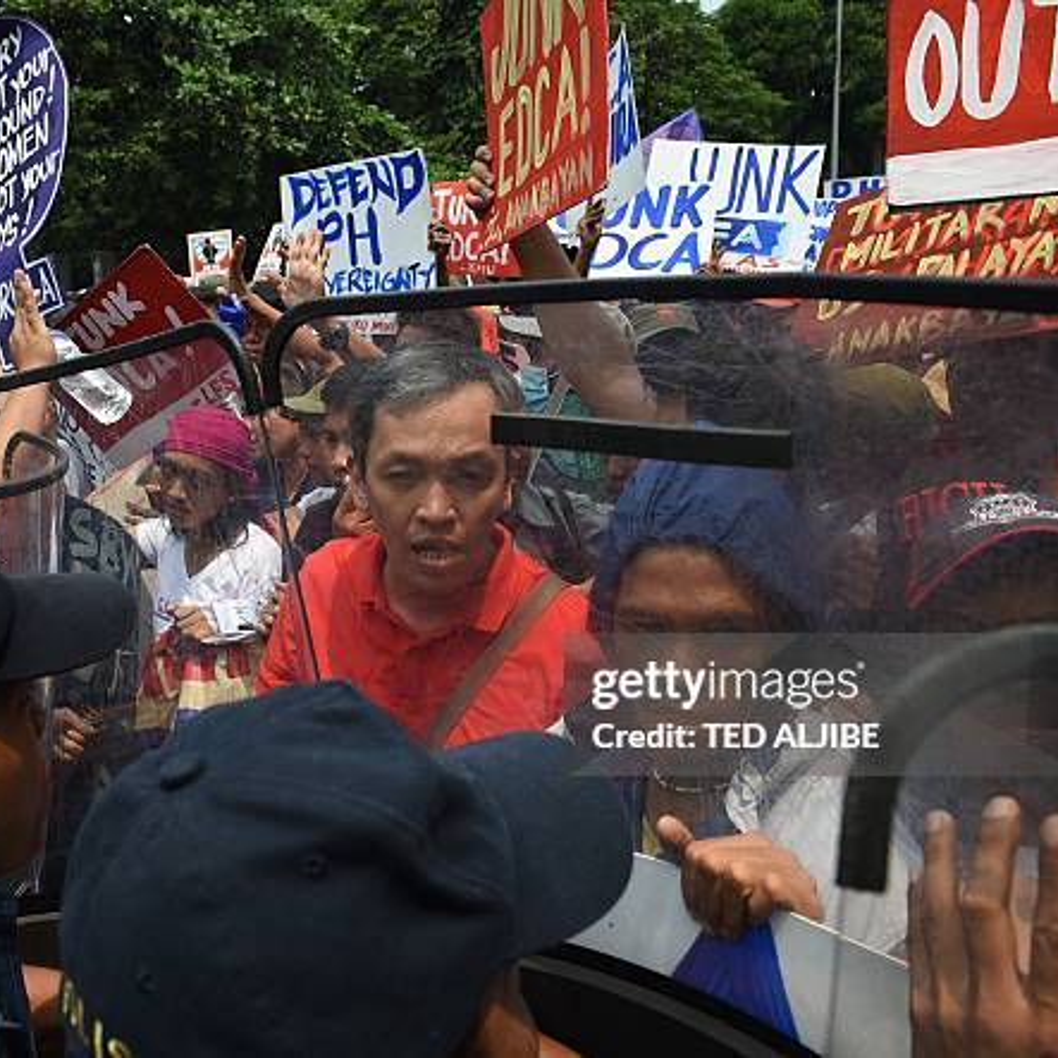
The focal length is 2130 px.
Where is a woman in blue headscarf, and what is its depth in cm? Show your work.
Pixel: (700, 786)
Edges: (691, 466), (753, 1016)
Apparent span = sqrt((753 - 691)**2 + (1016 - 466)**2) = 553 px
Physical span ~ 68.3 cm
Depth = focal length * physical span / apparent span = 2130 * 68.3 / 553 = 263.1 cm
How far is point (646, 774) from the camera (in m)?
2.68
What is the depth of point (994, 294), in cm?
232.4
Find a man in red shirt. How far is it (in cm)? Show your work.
Pixel: (435, 564)
Edges: (426, 345), (440, 741)
Apparent span = sqrt((440 - 426)**2 + (741 - 345)**2) = 396 px
Physical span ~ 53.1 cm
Depth = focal length * physical span / apparent span = 2130 * 53.1 / 396 = 285.6 cm
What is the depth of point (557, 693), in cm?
277.1
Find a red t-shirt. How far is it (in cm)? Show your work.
Pixel: (433, 657)
Edges: (275, 622), (564, 662)
Apparent span = sqrt((564 - 275)**2 + (662 - 622)**2) = 292 px
Physical span ~ 40.2 cm
Depth = focal length * physical span / apparent span = 2130 * 40.2 / 292 = 293.2 cm
